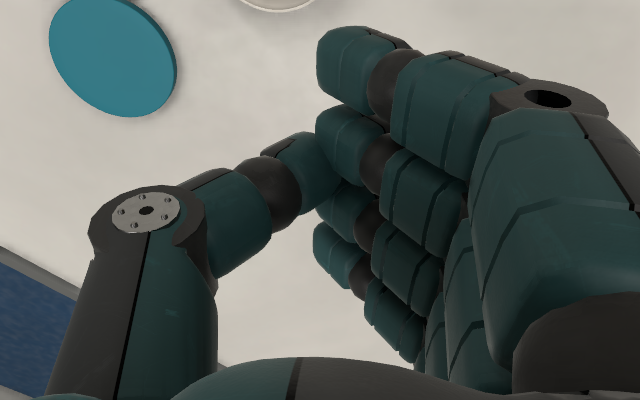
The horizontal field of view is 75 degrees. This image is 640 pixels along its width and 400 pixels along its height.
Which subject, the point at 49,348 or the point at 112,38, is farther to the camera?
the point at 49,348

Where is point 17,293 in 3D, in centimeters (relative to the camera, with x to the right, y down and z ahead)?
(-141.5, 43.7, 194.8)

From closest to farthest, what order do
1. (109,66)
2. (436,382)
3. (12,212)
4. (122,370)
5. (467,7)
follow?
1. (436,382)
2. (122,370)
3. (467,7)
4. (109,66)
5. (12,212)

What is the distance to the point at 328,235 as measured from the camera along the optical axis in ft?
0.606

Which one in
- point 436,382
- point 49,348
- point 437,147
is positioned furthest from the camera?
point 49,348

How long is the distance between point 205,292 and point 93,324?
26 millimetres

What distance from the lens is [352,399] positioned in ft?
0.106

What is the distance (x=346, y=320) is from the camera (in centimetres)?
60.9

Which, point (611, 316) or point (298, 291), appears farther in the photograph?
point (298, 291)

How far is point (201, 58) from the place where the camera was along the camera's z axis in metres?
0.381

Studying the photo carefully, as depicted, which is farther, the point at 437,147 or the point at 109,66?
the point at 109,66

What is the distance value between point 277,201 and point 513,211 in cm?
8.8

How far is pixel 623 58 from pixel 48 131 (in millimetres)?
558

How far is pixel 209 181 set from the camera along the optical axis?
133mm

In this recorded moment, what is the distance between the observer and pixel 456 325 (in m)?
0.090

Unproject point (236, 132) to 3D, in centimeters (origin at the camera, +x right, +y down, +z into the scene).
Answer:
(-8.6, -6.9, 42.7)

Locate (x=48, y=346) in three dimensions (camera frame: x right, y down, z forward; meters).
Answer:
(-1.441, 0.778, 2.210)

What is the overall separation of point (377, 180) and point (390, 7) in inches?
10.46

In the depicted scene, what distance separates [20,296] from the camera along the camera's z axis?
1960mm

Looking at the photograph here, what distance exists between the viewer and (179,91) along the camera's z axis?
1.318 feet

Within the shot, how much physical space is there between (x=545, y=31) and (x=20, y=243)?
638 mm

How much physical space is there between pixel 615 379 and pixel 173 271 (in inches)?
3.52

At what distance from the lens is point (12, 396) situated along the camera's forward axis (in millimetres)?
2491
